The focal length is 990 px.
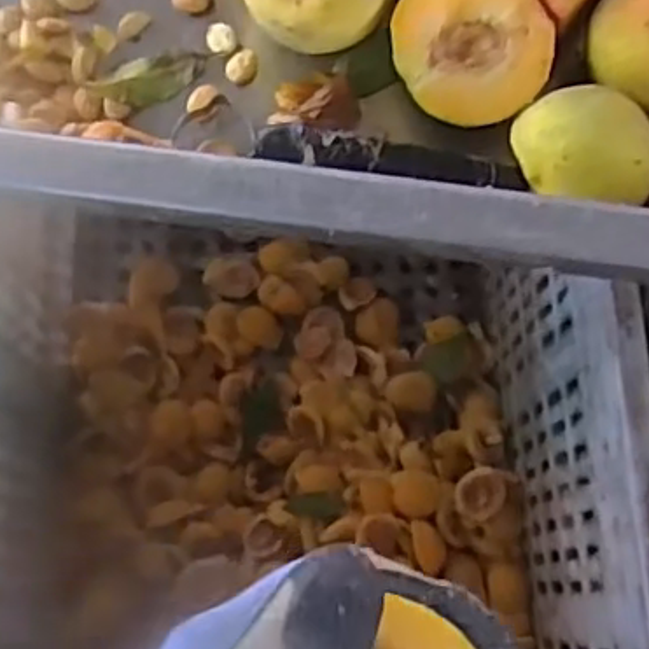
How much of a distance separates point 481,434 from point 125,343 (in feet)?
0.90

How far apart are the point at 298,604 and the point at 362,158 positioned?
0.604ft

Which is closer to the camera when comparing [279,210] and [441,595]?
[441,595]

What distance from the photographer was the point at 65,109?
37.6cm

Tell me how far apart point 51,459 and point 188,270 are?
0.595 feet

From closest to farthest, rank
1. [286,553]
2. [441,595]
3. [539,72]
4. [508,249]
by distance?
[441,595] < [508,249] < [539,72] < [286,553]

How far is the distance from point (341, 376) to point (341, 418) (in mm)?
40

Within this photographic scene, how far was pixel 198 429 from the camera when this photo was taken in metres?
0.73

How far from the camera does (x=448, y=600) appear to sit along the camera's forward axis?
250mm

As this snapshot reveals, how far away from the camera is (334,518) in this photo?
668mm

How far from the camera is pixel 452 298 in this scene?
0.79 m

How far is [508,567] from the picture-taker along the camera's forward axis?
67.6 cm

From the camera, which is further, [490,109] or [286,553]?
[286,553]

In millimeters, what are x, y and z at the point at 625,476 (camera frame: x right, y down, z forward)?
(146, 74, 492)

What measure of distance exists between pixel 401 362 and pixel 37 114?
427mm

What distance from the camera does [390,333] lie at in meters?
0.76

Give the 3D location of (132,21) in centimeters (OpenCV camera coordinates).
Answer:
(-7.8, -12.3, 39.2)

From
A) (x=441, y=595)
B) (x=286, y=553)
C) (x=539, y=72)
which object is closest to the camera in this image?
(x=441, y=595)

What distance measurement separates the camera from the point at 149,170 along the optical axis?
0.32 meters

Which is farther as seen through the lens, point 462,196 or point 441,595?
point 462,196

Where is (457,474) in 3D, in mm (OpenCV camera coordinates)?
(90, 102, 682)

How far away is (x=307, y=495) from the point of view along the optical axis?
0.68 m

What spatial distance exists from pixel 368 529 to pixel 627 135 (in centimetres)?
38.0
